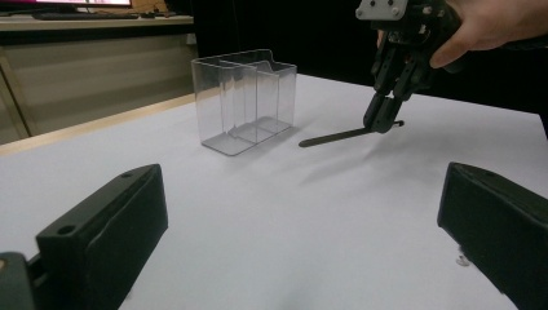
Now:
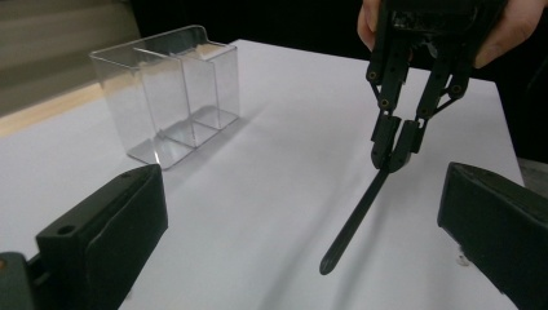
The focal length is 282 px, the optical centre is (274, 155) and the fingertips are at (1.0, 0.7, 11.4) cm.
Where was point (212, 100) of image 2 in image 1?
[273, 108]
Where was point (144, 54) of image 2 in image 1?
[226, 65]
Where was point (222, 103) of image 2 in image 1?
[280, 115]
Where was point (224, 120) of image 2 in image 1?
[280, 127]
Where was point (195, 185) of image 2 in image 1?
[255, 169]
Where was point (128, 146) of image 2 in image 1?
[204, 138]
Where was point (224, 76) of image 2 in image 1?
[285, 89]
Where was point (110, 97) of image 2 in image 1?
[198, 100]
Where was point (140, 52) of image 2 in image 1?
[224, 63]
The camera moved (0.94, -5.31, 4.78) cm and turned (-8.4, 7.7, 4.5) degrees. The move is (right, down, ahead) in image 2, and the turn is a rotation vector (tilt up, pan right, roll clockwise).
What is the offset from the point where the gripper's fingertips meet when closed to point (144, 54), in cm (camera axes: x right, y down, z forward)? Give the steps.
Same point in image 1: (226, 65)
Lens distortion: small
Without the rotation = (226, 65) rotated by (8.4, -7.7, -4.5) degrees = (172, 19)
Shift in y = 19 - 54 = -35 px
Pixels from centre = 19 - 155 = -136 px
Depth = (focal length * move down - pixels from centre * move ahead) / shift = (282 * (-5.31) - (-136) * 4.78) / (-35) = (-1497.42 - (-650.08)) / (-35) = -847.34 / (-35) = 24.2 cm
Right of the camera = (x - centre x) * depth / focal length = (144 - 274) * 24.2 / 282 = -11.2 cm
Down from the camera = (y - centre y) * depth / focal length = (54 - 155) * 24.2 / 282 = -8.7 cm
From the fingertips = (right, down, depth) - fingertips = (-11.2, -8.7, 24.2) - (1.0, 0.7, 11.4) = (-12.2, -9.4, 12.8) cm
Would the fingertips close on that exact spot? no
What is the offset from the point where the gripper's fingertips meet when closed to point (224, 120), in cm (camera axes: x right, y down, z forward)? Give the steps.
Same point in image 1: (280, 127)
Lens distortion: small
Without the rotation = (280, 127) rotated by (8.4, -7.7, -4.5) degrees = (238, 85)
Shift in y = 85 - 120 = -35 px
Pixels from centre = 85 - 155 = -70 px
Depth = (focal length * move down - pixels from centre * move ahead) / shift = (282 * (-5.31) - (-70) * 4.78) / (-35) = (-1497.42 - (-334.6)) / (-35) = -1162.82 / (-35) = 33.2 cm
Right of the camera = (x - centre x) * depth / focal length = (224 - 274) * 33.2 / 282 = -5.9 cm
Down from the camera = (y - centre y) * depth / focal length = (120 - 155) * 33.2 / 282 = -4.1 cm
From the fingertips = (right, down, depth) - fingertips = (-5.9, -4.1, 33.2) - (1.0, 0.7, 11.4) = (-6.9, -4.8, 21.8) cm
Would the fingertips close on that exact spot? no
